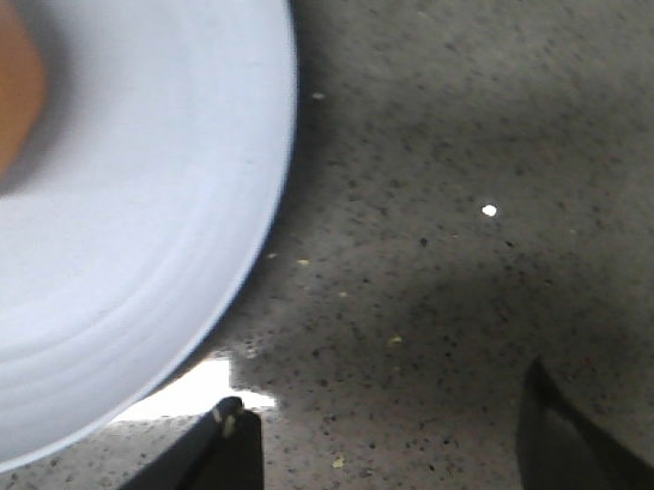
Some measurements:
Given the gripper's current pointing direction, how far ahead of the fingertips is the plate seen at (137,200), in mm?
104
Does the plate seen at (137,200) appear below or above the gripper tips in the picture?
above
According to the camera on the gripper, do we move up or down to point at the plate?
up
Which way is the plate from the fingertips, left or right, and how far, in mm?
left by 87
